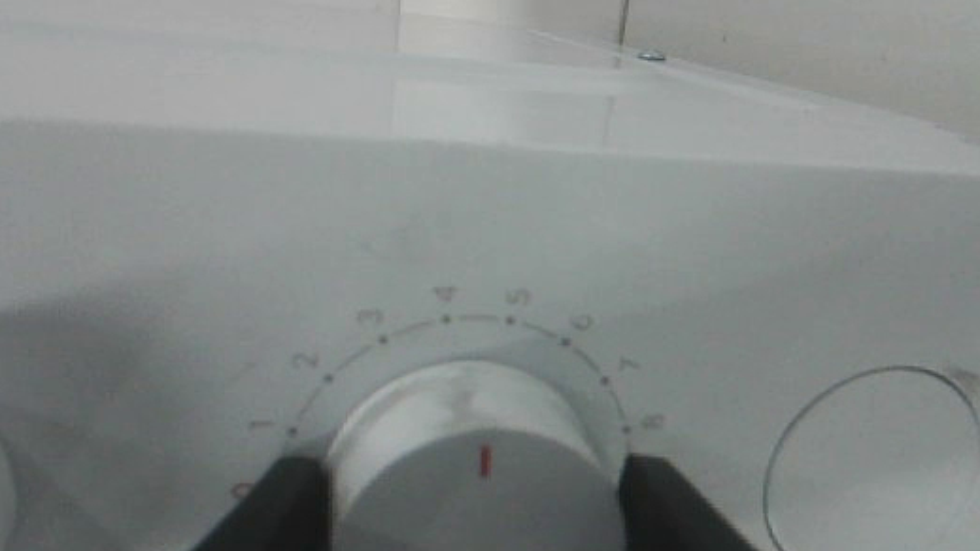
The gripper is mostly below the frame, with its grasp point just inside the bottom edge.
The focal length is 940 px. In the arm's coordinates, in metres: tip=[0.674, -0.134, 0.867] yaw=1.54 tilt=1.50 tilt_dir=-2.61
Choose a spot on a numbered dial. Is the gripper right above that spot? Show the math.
Numbered dial: pixel (471, 534)
Going straight down, the gripper lands at: (468, 528)
Offset right in the image ≈ 0.011 m
Offset up in the image ≈ -0.006 m
Image right, in the arm's axes = (cos(yaw), sin(yaw)) = (cos(1.54), sin(1.54)) = (0.031, 1.000)
Image up, in the arm's axes = (-sin(yaw), cos(yaw)) = (-1.000, 0.031)
Move = offset right × image right + offset up × image up = 0.011 × (0.031, 1.000) + (-0.006) × (-1.000, 0.031) = (0.006, 0.011) m
Target = tip + move = (0.674, -0.134) + (0.006, 0.011) = (0.680, -0.123) m
Distance to move = √(0.006² + 0.011²) = 0.013 m
Lined up (within 0.02 m)? 0.013 < 0.02, so yes
